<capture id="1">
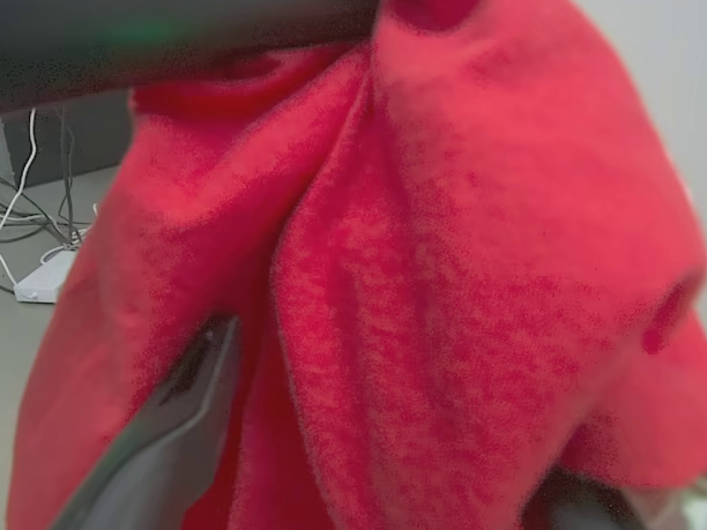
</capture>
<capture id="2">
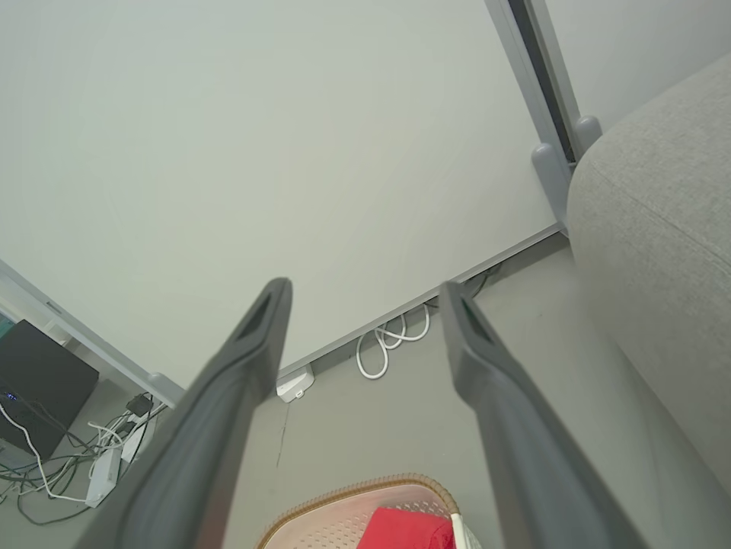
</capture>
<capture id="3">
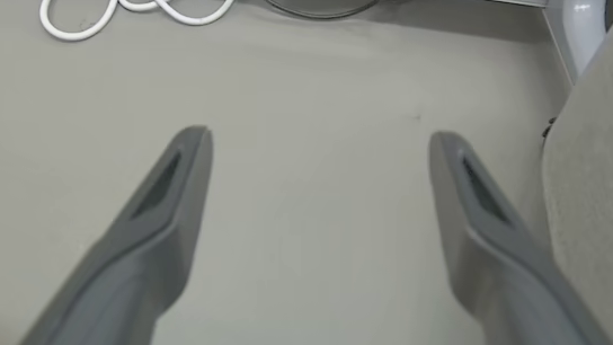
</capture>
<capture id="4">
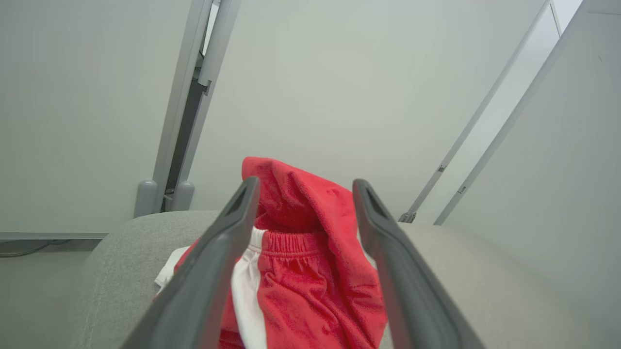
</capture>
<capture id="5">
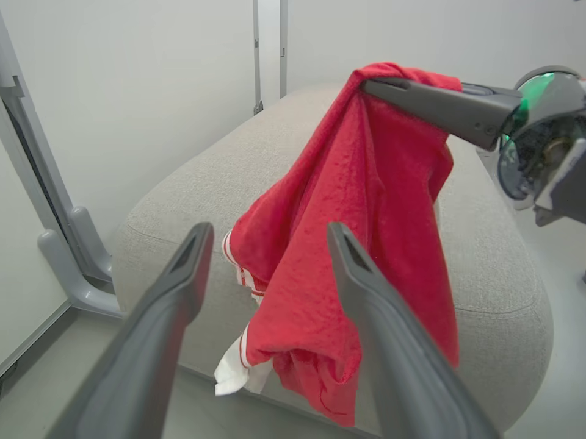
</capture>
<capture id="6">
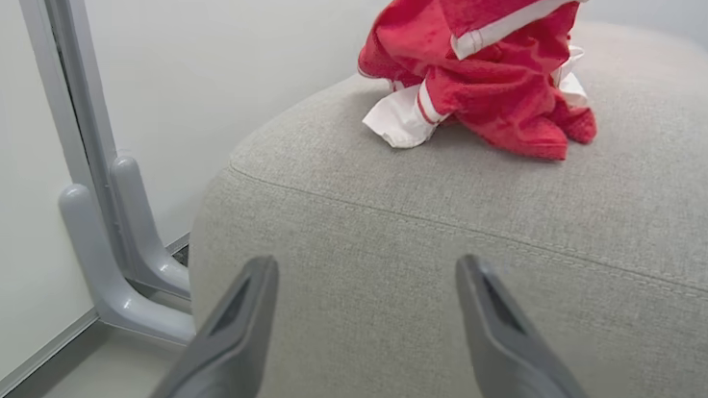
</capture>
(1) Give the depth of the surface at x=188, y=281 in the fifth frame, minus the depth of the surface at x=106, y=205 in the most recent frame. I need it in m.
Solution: -0.523
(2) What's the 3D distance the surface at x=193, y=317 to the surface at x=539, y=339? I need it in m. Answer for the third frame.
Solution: 0.339
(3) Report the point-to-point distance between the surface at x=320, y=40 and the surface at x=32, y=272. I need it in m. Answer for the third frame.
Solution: 0.341
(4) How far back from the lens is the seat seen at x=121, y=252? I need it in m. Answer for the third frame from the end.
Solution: 0.265
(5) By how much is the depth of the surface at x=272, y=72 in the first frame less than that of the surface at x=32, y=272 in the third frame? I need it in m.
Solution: 0.300
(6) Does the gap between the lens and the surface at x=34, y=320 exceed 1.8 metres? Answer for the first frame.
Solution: no
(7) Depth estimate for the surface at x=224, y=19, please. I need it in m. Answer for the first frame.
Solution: 0.082
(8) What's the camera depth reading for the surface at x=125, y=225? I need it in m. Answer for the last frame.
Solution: 0.630
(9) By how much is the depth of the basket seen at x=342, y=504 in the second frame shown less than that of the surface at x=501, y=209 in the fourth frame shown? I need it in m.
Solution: 0.454
